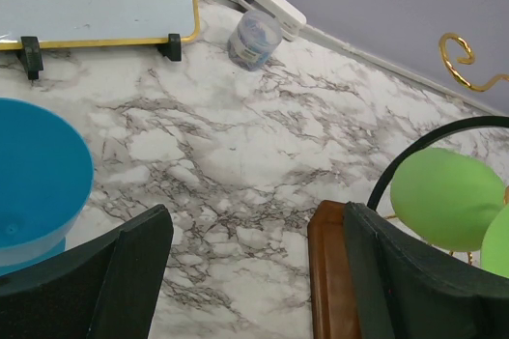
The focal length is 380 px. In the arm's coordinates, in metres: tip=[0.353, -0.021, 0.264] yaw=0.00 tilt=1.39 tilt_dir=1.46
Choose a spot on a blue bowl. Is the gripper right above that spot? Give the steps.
Blue bowl: at (27, 163)
Where the gripper would land: (127, 298)
Error right in the picture ~ -0.095 m
Error up in the picture ~ 0.061 m
Picture right, in the arm's axes = (cos(yaw), sin(yaw)) = (cos(0.00), sin(0.00)) = (1.000, 0.000)
Picture up, in the arm's axes = (-sin(yaw), cos(yaw)) = (0.000, 1.000)
Move = error right * picture right + error up * picture up = -0.095 * (1.000, 0.000) + 0.061 * (0.000, 1.000) = (-0.095, 0.061) m
Target = tip + move = (0.353, -0.021) + (-0.095, 0.061) = (0.258, 0.040) m
Length of the move = sqrt((-0.095)**2 + 0.061**2) = 0.113 m
Lined up (within 0.02 m)? 0.113 >= 0.02, so no
